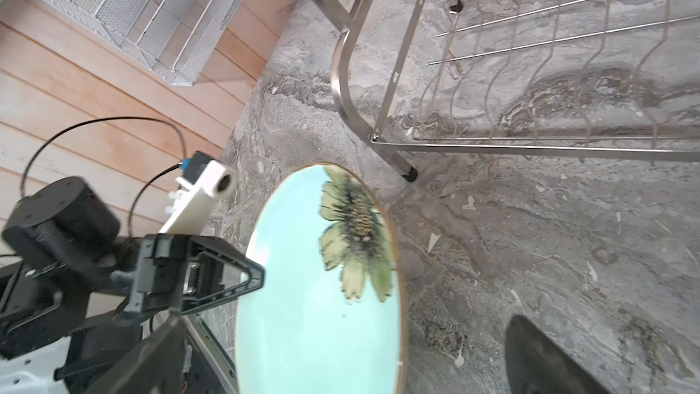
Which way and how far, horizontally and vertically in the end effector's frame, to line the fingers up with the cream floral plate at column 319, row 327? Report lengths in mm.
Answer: Left 23mm / down 138mm
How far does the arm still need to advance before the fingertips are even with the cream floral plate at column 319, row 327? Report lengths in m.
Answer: Around 0.105m
